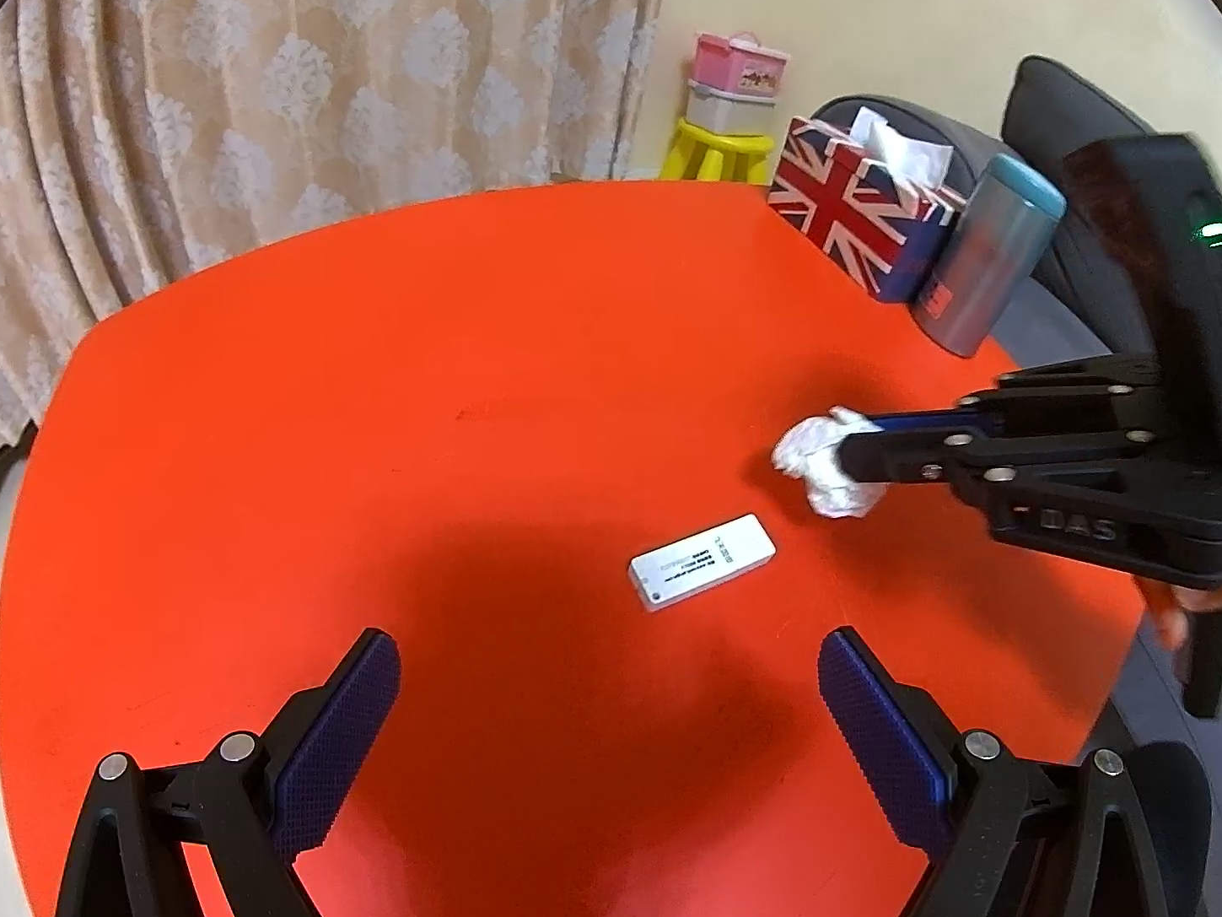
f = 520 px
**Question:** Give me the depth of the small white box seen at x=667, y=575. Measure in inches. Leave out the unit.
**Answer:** 7.4

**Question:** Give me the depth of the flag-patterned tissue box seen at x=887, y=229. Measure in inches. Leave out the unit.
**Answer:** 12.1

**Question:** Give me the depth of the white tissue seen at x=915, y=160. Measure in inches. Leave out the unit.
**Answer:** 11.9

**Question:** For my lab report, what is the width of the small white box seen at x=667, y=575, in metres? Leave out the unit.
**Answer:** 0.021

